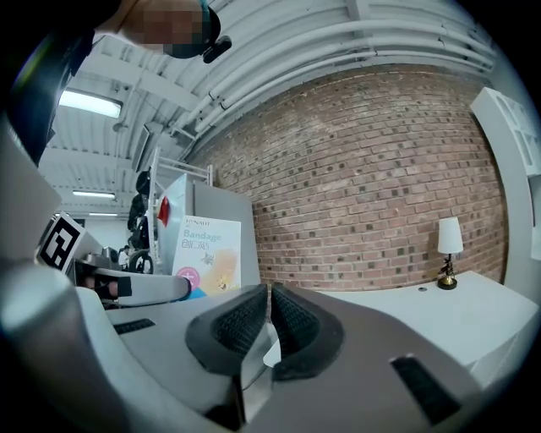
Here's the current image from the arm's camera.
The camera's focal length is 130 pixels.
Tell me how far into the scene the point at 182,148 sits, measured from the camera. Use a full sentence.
From where the picture was taken, the point at 182,148 is about 154.1 centimeters away.
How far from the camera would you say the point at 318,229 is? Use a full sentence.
The depth at the point at 318,229 is 82.0 centimeters.
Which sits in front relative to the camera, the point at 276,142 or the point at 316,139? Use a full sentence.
Of the point at 316,139 and the point at 276,142, the one nearer the lens is the point at 316,139.
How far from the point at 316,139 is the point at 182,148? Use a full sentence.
The actual distance between the point at 182,148 and the point at 316,139 is close to 186.5 centimeters.
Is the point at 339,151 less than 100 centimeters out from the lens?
yes
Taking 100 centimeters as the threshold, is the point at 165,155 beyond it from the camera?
yes
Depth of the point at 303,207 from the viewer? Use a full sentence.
The camera sees the point at 303,207 at a depth of 87.4 centimeters.
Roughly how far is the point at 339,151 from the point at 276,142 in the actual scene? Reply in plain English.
Straight-line distance, the point at 339,151 to the point at 276,142: 51.7 centimeters.
